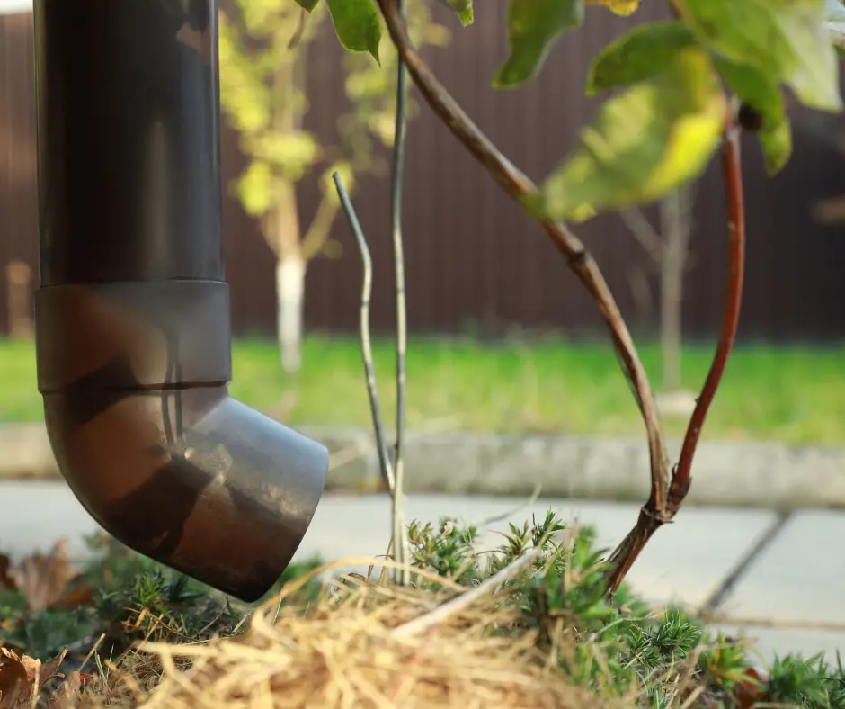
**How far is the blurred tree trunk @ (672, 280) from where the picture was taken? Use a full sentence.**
The range from the camera to the blurred tree trunk @ (672, 280) is 103.6 in.

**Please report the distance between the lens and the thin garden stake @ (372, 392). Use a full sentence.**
The z-distance from the camera to the thin garden stake @ (372, 392) is 29.7 in.

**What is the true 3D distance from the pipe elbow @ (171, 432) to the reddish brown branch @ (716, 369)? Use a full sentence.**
The vector from the pipe elbow @ (171, 432) to the reddish brown branch @ (716, 369) has a length of 11.7 in.

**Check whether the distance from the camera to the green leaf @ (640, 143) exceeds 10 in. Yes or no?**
yes

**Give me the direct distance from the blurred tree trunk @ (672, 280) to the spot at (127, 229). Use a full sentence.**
The real-world distance between the blurred tree trunk @ (672, 280) and the spot at (127, 229) is approximately 77.2 in.

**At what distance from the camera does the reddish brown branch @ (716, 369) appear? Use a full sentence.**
From the lens, the reddish brown branch @ (716, 369) is about 27.1 in away.

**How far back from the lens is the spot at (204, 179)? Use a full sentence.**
The distance from the camera to the spot at (204, 179) is 31.5 in.

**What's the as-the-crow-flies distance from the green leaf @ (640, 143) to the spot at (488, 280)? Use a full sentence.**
The straight-line distance between the green leaf @ (640, 143) and the spot at (488, 280) is 132.4 in.

